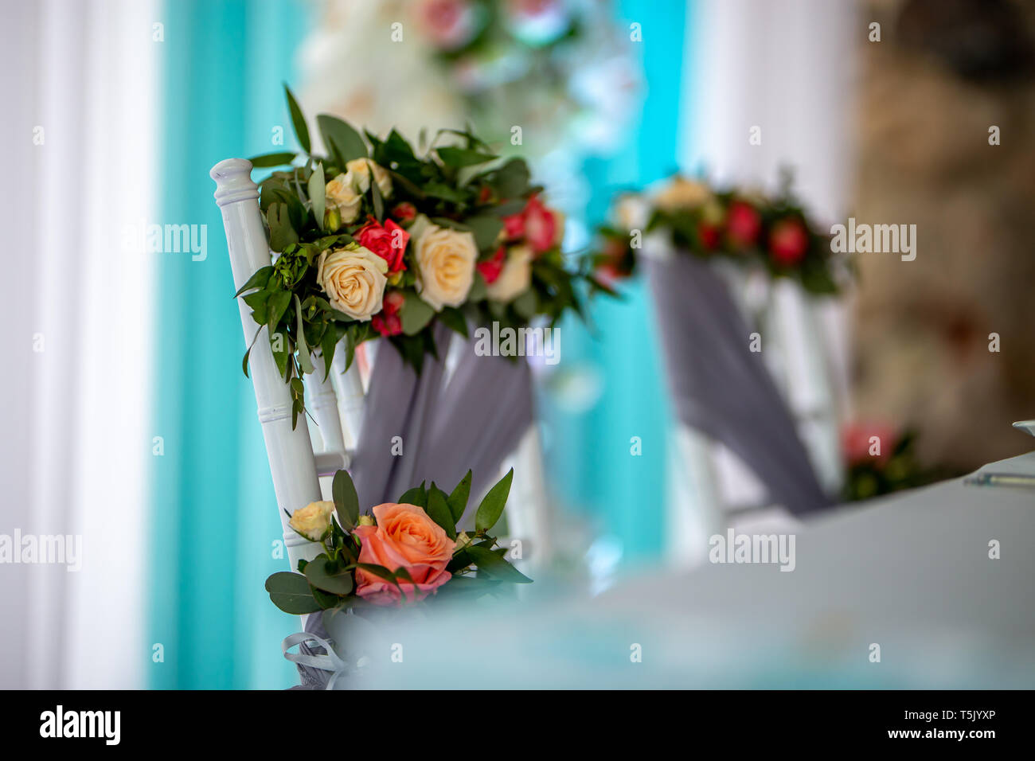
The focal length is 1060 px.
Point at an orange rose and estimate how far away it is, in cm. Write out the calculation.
Location: (403, 552)
Edge pixels: (378, 603), (423, 510)
Span in pixels = √((423 − 378)² + (603 − 510)²) = 103 px
Physical span ≈ 8.7 cm
Depth = focal length × physical span / span in pixels = 1060 × 8.7 / 103 = 89.5 cm
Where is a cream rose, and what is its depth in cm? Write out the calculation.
Location: (443, 264)
Edge pixels: (437, 224), (449, 306)
Span in pixels = √((449 − 437)² + (306 − 224)²) = 83 px
Physical span ≈ 8.2 cm
Depth = focal length × physical span / span in pixels = 1060 × 8.2 / 83 = 104.7 cm
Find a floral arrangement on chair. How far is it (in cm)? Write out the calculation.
Location: (399, 245)
Edge pixels: (237, 292), (563, 230)
Span in pixels = √((563 − 237)² + (292 − 230)²) = 332 px
Physical span ≈ 33.1 cm
Depth = focal length × physical span / span in pixels = 1060 × 33.1 / 332 = 105.7 cm
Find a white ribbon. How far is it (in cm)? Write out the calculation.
Location: (314, 660)
Edge pixels: (285, 637), (345, 673)
Span in pixels = √((345 − 285)² + (673 − 637)²) = 70 px
Physical span ≈ 5.9 cm
Depth = focal length × physical span / span in pixels = 1060 × 5.9 / 70 = 89.3 cm
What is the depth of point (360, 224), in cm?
101.7
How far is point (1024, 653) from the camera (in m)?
0.741
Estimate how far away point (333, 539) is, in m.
0.922
